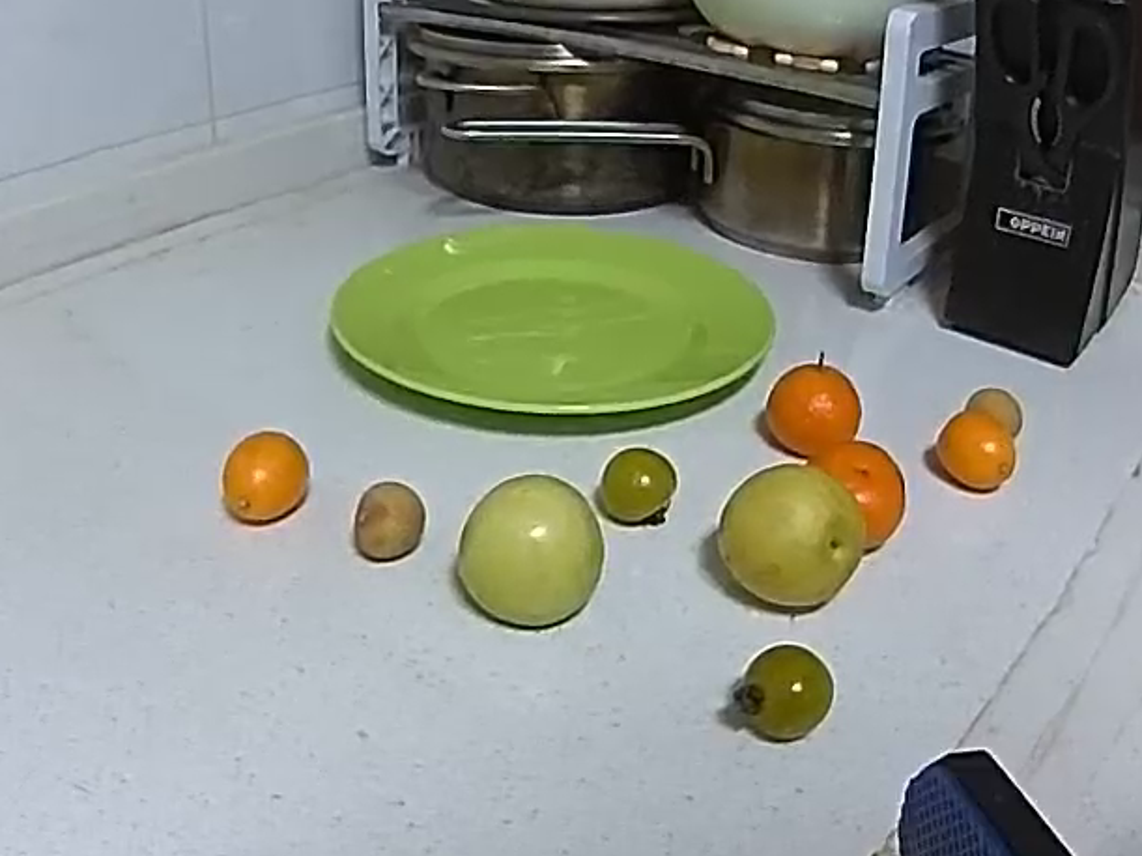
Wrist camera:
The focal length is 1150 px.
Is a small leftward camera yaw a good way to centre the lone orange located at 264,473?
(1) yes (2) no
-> (1) yes
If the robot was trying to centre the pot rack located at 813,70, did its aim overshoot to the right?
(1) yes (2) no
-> (2) no
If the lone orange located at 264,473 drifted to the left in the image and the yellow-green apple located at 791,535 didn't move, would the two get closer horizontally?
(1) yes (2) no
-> (2) no
